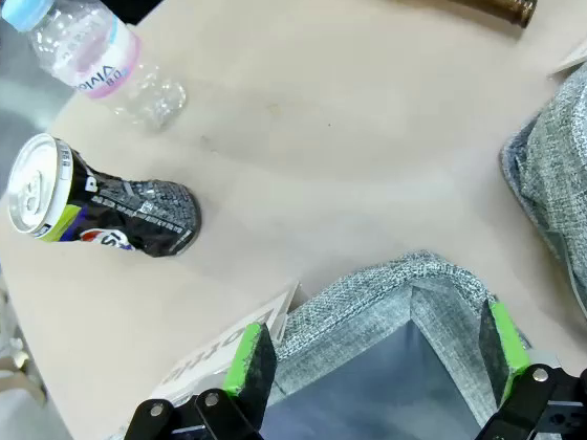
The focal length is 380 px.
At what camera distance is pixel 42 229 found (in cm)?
16.9

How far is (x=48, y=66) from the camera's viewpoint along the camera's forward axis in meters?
0.186

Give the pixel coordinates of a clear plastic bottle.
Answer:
[94,52]

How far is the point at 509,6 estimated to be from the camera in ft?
0.640

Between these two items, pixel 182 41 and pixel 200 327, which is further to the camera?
pixel 182 41

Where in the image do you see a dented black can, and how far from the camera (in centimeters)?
(105, 211), 19.8 centimeters

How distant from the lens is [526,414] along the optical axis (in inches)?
2.68

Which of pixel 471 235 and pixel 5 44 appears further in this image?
pixel 5 44

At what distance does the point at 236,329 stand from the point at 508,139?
0.223 meters

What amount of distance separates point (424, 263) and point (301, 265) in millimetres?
105

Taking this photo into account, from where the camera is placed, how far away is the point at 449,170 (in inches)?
9.03

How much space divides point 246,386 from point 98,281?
263 mm

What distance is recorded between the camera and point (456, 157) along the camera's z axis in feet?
0.750

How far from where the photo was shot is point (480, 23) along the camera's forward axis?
22.9cm

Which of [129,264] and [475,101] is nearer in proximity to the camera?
[475,101]

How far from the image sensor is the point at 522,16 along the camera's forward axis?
0.195 metres

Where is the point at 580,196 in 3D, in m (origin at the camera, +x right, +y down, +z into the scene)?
(0.118, -0.010, 0.125)

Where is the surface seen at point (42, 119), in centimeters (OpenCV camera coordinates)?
(-136.6, -54.3, 170.1)
